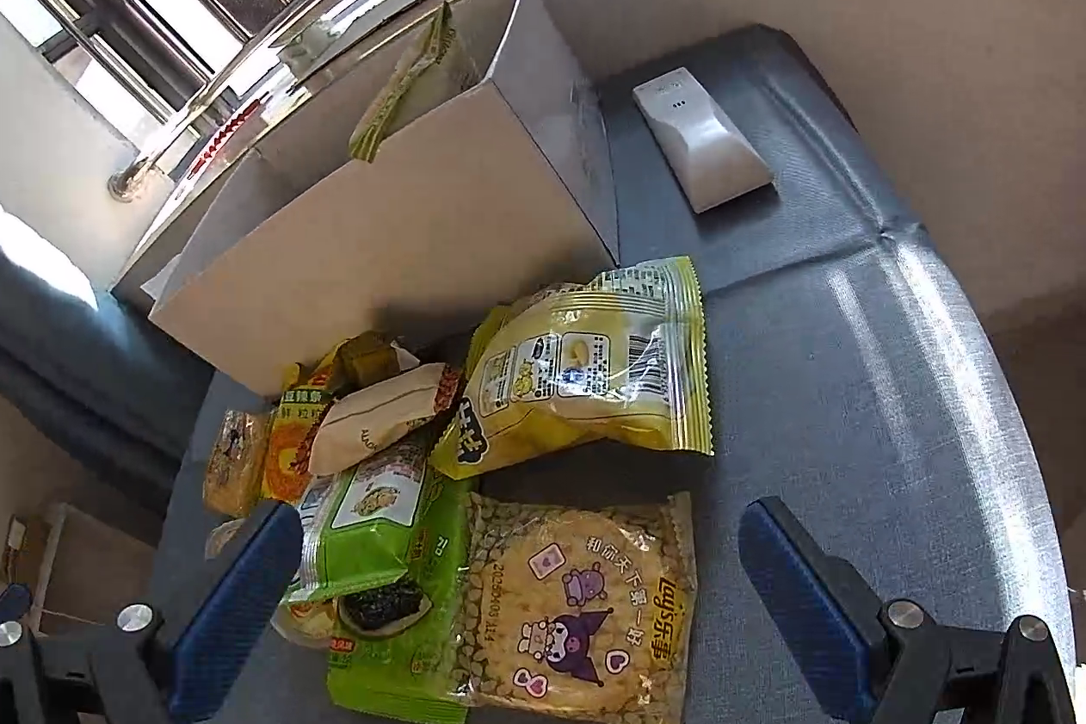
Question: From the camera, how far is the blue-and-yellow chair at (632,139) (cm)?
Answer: I can't see the blue-and-yellow chair here.

Question: Any small beige wrapped snack in view?
Answer: yes

Question: Can you see the white remote?
Answer: yes

